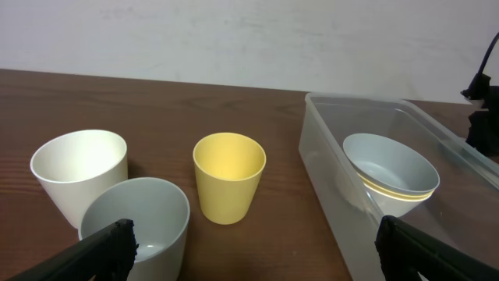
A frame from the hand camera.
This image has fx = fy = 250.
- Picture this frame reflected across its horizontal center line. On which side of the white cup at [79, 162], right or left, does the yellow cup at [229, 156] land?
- right
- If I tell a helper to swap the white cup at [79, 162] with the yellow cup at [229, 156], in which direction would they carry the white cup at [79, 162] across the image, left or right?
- right
